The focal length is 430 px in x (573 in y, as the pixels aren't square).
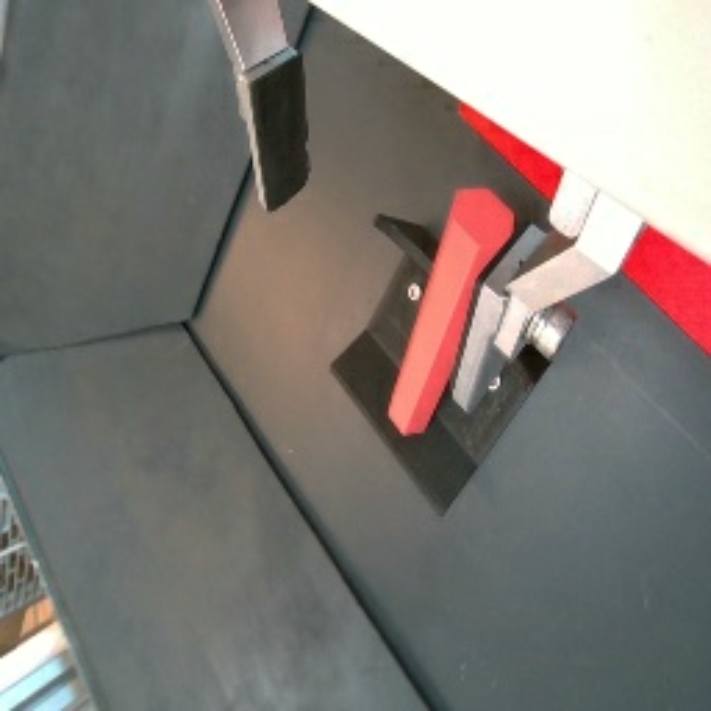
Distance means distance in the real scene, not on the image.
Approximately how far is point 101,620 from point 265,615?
0.14 metres

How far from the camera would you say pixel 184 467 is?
0.43 m

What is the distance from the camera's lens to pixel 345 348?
34.9cm

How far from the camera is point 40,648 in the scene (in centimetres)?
42.1

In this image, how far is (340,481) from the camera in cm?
39.3

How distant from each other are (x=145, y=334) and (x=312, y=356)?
0.688 feet

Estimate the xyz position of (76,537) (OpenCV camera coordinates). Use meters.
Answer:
(-0.254, 0.128, 0.402)

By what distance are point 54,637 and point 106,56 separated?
41.6 centimetres

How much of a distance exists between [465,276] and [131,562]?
35.9 cm

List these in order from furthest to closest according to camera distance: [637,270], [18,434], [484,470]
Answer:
[18,434] → [484,470] → [637,270]

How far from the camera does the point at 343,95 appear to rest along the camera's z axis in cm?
35.8

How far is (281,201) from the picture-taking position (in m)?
0.17

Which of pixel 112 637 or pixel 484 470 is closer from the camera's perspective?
pixel 484 470

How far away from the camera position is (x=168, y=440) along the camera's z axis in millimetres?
436

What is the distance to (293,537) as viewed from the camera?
40.1 cm

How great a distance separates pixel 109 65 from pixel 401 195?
0.26 m

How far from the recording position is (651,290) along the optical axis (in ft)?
0.72

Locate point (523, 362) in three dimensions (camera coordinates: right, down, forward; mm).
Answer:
(99, 3, 244)

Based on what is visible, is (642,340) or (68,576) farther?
(68,576)

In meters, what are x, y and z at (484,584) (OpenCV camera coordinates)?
(0.105, 0.132, 0.330)

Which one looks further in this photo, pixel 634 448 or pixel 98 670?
pixel 98 670

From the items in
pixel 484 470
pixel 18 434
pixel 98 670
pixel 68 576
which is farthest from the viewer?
pixel 18 434

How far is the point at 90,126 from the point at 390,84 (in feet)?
0.88
